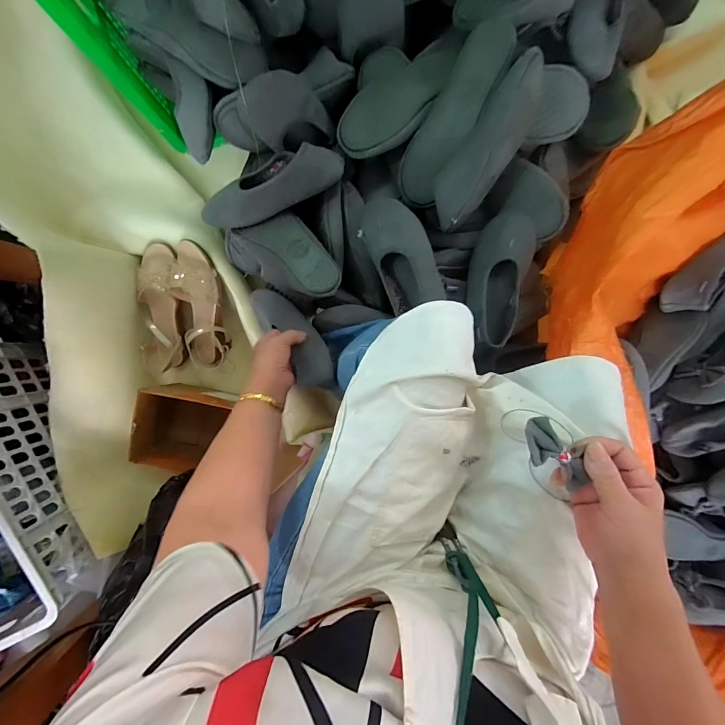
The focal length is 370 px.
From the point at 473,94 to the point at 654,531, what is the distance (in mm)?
563

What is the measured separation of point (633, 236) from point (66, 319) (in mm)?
890

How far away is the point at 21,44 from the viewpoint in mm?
751

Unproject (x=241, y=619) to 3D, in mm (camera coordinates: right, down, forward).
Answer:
(-85, 180, 257)

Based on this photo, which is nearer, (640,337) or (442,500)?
(442,500)

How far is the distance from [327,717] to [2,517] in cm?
65.4

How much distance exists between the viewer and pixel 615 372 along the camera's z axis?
16.41 inches

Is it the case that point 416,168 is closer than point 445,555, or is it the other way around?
point 445,555

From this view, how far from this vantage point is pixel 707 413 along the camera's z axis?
0.708 m

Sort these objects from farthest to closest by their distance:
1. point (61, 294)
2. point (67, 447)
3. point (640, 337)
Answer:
point (640, 337), point (67, 447), point (61, 294)

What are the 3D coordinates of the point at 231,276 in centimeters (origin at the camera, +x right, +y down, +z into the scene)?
(-25.2, -16.5, 70.7)

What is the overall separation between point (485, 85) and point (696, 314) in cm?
58.4

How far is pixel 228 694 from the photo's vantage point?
0.179m

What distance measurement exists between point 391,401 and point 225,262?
492 millimetres

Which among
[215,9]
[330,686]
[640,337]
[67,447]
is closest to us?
[330,686]

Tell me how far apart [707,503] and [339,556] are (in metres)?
0.769

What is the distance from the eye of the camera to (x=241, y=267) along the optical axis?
0.704m

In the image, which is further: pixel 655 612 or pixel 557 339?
pixel 557 339

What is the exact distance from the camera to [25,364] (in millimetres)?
716

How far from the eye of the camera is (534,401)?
40.2 cm

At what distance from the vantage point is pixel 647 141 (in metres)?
0.561

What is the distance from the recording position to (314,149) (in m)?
0.538

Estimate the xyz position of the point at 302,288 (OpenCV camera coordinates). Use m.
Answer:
(-0.091, -0.113, 0.562)
